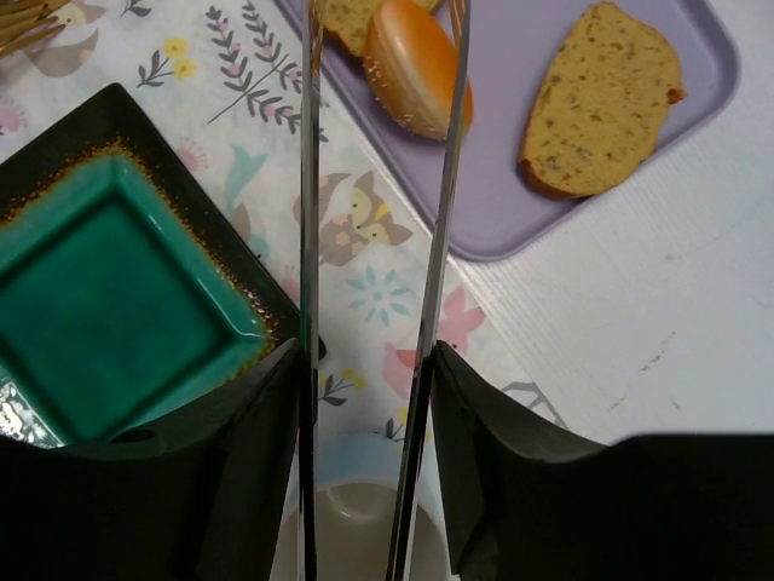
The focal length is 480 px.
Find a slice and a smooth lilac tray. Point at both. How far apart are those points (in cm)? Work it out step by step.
Slice: pixel (611, 85), depth ≈ 27.8 cm
Smooth lilac tray: pixel (517, 35), depth ≈ 30.0 cm
Difference in the image plane ≈ 6.5 cm
Depth difference = 30.0 − 27.8 = 2.2 cm
Total distance = √(difference in the image plane² + depth difference²) = √(6.5² + 2.2²) = 6.9 cm
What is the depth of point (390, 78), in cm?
24.7
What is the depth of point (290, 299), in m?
0.30
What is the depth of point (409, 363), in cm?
30.3
